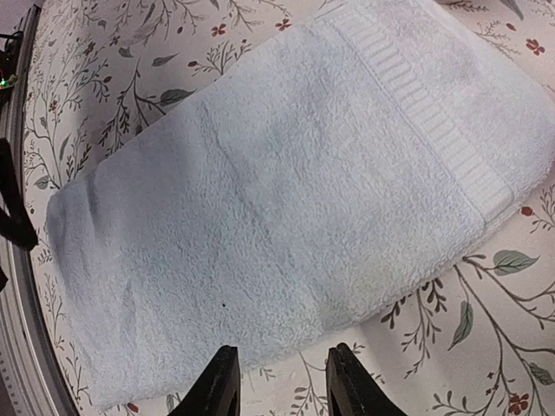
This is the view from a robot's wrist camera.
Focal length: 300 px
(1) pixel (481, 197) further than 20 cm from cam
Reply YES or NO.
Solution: NO
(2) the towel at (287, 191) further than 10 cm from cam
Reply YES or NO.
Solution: YES
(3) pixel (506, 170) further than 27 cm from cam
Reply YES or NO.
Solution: NO
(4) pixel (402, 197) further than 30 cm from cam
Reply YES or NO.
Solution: NO
